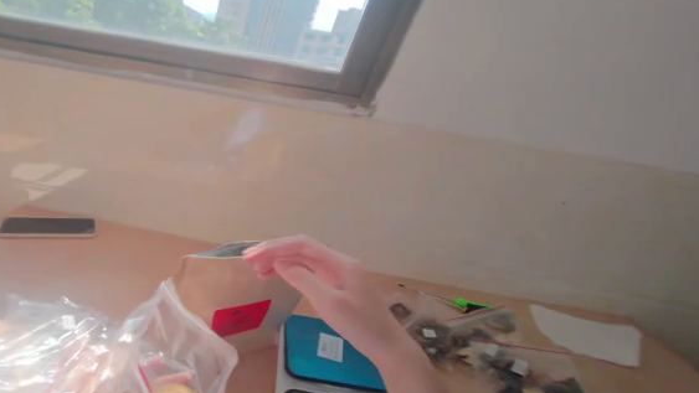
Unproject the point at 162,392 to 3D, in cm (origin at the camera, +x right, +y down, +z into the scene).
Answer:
(-12.7, 18.5, 24.9)

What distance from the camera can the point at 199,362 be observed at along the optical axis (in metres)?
0.288

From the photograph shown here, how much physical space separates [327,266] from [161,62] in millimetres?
540

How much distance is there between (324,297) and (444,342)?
0.421 metres

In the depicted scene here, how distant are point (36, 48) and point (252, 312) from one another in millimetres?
642

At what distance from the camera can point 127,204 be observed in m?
0.810

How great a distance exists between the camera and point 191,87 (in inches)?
23.72

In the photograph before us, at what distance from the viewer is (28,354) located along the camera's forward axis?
34.4 centimetres

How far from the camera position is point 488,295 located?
82.4 centimetres

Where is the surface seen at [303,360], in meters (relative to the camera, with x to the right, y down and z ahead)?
(-0.056, 0.265, 0.477)

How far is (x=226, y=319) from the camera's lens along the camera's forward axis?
0.408 meters

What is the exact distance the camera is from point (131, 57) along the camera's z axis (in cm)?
56.8

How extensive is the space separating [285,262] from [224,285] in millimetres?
118

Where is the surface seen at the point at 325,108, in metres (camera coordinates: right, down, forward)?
(-0.042, -0.188, 0.659)

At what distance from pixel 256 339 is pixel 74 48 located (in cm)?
65.1

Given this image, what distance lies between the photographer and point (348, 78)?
66.0 centimetres

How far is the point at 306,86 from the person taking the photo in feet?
2.132
